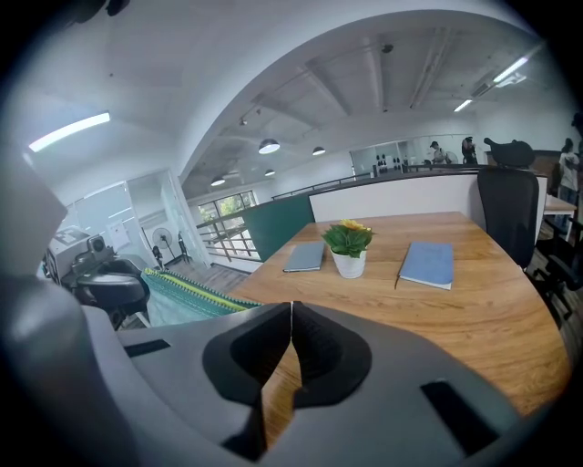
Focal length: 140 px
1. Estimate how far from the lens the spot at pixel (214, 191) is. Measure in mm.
About 4411 millimeters
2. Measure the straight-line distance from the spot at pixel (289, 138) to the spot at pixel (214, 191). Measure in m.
About 3.327 meters
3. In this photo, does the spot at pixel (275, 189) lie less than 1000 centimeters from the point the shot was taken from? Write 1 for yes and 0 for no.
1
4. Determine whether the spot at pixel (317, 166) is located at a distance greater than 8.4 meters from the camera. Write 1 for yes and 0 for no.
0
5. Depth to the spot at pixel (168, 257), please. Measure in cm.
About 307.9 centimeters
